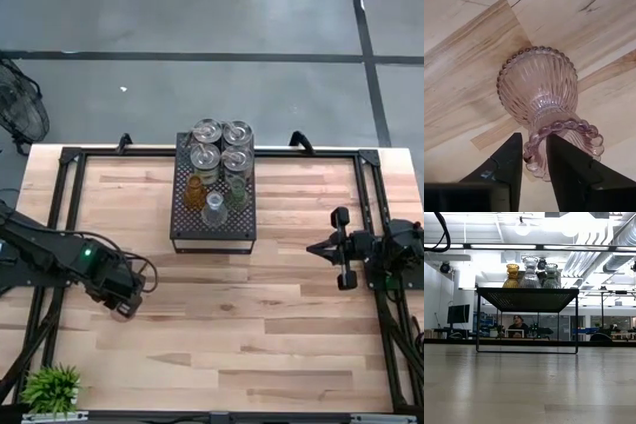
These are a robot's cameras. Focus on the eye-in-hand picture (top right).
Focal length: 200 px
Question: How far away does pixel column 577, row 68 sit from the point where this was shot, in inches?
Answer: 6.8 inches from the camera.

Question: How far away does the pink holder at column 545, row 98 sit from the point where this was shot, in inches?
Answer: 5.0 inches from the camera.

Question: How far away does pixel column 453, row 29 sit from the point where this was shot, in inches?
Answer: 5.8 inches from the camera.

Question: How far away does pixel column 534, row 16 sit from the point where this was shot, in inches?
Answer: 5.9 inches from the camera.

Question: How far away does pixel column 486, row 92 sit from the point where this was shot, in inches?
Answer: 6.9 inches from the camera.

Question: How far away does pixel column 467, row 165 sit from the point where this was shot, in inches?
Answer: 8.5 inches from the camera.

